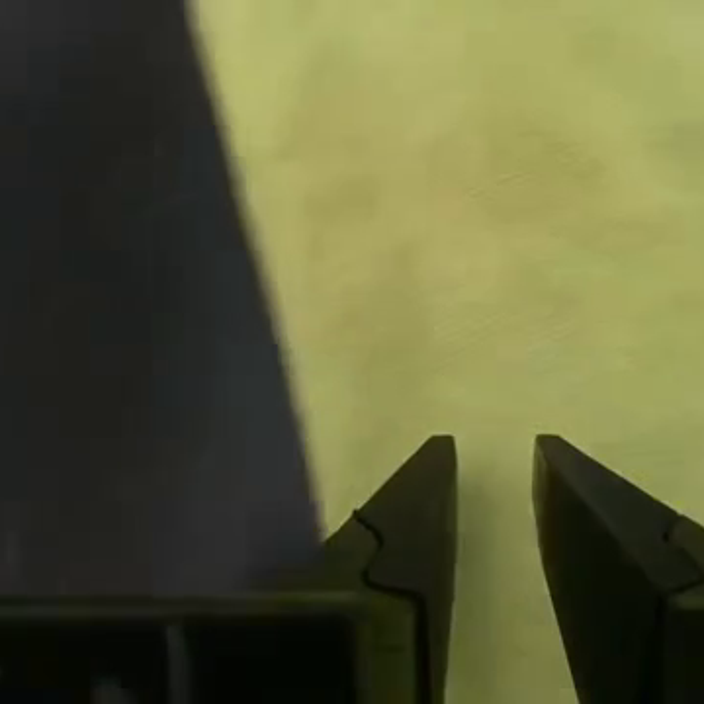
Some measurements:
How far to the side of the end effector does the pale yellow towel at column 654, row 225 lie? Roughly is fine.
Taken left-right from the claw, the pale yellow towel is located 4 centimeters to the right.
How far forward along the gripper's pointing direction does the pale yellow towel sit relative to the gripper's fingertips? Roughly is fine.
The forward offset of the pale yellow towel from the gripper's fingertips along the tool axis is 4 centimeters.
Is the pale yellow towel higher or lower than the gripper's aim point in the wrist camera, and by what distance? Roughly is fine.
Viewed through the wrist-mounted camera, the pale yellow towel is displaced vertically from the gripper's boresight by 4 centimeters up.
